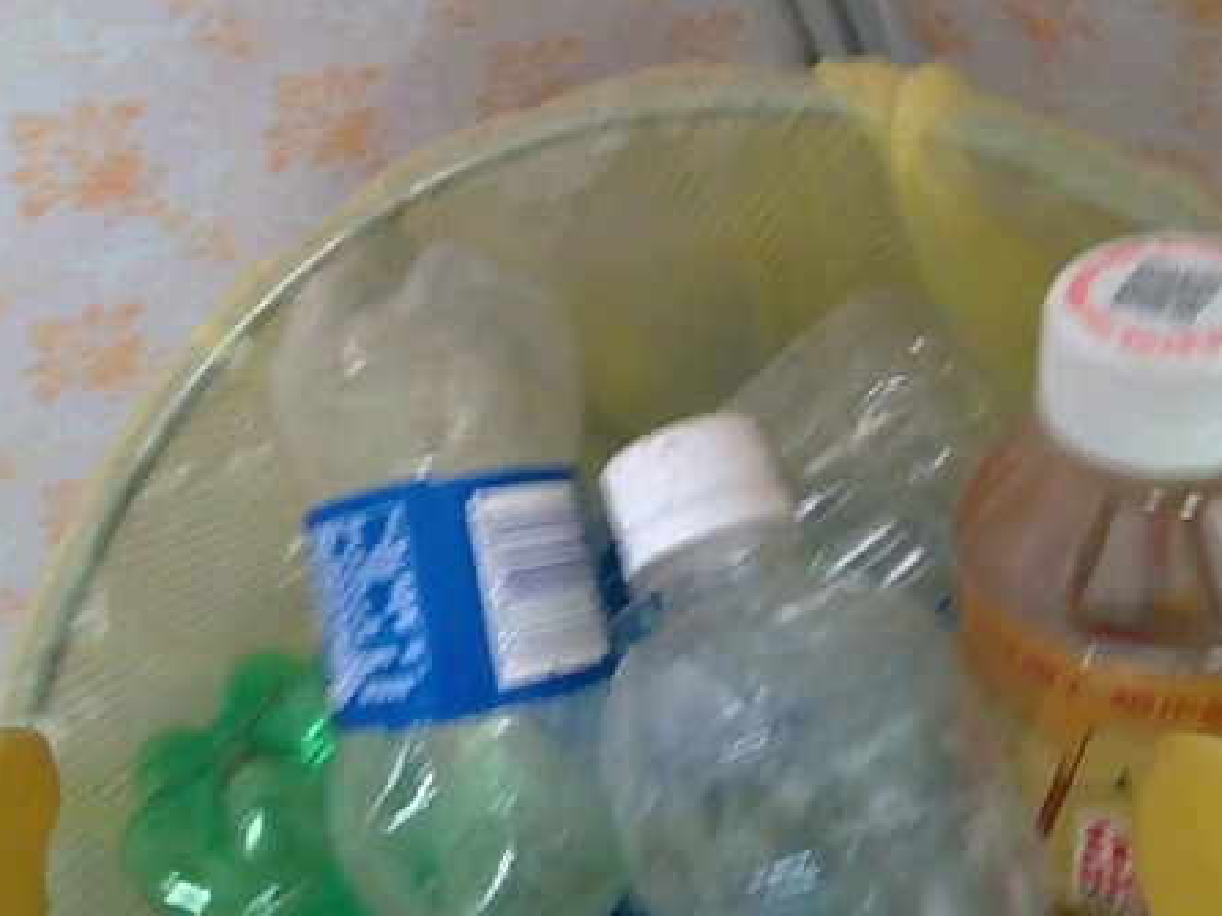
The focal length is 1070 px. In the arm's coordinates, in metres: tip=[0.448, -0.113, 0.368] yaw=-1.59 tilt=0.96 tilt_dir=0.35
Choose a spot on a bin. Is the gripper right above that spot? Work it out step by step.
Bin: at (531, 118)
Going straight down, the gripper lands at: (838, 815)
Error right in the image ≈ -0.046 m
Error up in the image ≈ 0.130 m
Image right, in the arm's axes = (cos(yaw), sin(yaw)) = (cos(-1.59), sin(-1.59)) = (-0.019, -1.000)
Image up, in the arm's axes = (-sin(yaw), cos(yaw)) = (1.000, -0.019)
Move = error right × image right + error up × image up = -0.046 × (-0.019, -1.000) + 0.130 × (1.000, -0.019) = (0.131, 0.044) m
Target = tip + move = (0.448, -0.113) + (0.131, 0.044) = (0.579, -0.069) m
Distance to move = √(0.131² + 0.044²) = 0.138 m
Lined up (within 0.02 m)? 0.138 ≥ 0.02, so no
